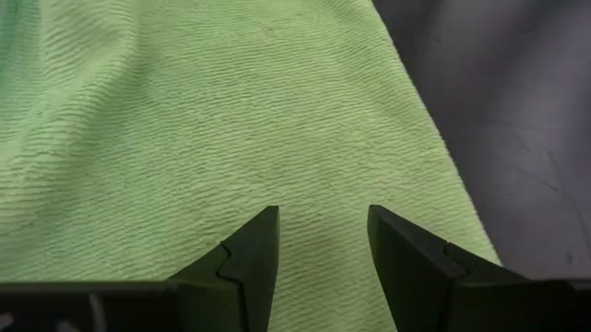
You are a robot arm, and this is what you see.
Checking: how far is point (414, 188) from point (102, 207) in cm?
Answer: 14
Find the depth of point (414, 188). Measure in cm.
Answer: 15
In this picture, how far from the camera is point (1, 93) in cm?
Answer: 13
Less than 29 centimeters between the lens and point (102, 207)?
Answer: yes
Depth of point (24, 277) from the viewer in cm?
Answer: 10
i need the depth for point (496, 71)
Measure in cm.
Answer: 21
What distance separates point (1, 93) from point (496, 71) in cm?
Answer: 28
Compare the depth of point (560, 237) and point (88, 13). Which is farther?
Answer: point (560, 237)
